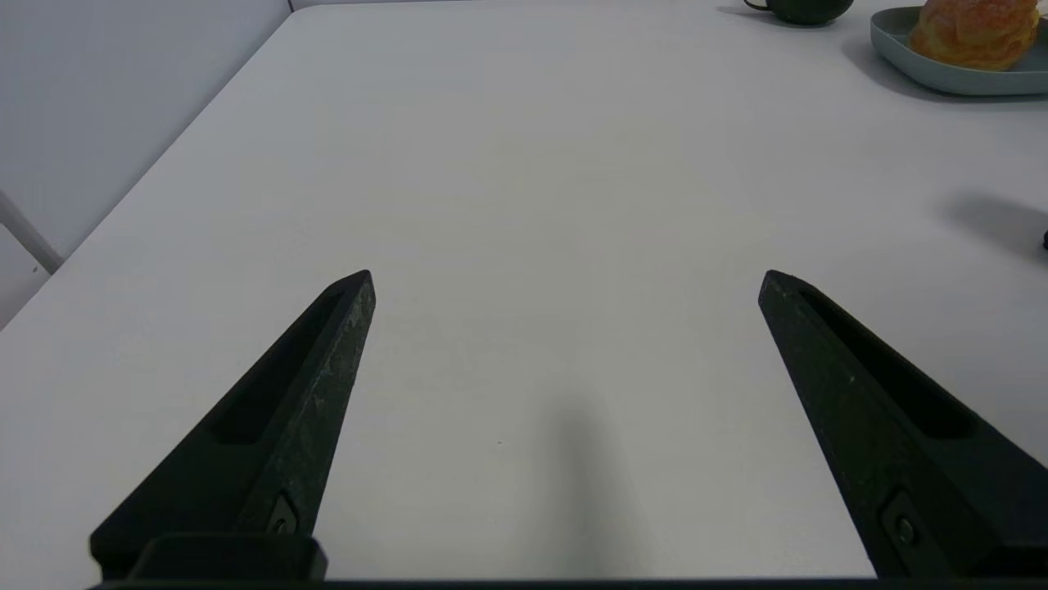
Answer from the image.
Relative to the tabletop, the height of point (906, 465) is 102 mm.
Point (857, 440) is 93 mm above the tabletop.
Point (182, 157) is 0 mm above the tabletop.
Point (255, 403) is 105 mm above the tabletop.
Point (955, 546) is 102 mm above the tabletop.
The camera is 173 mm above the tabletop.
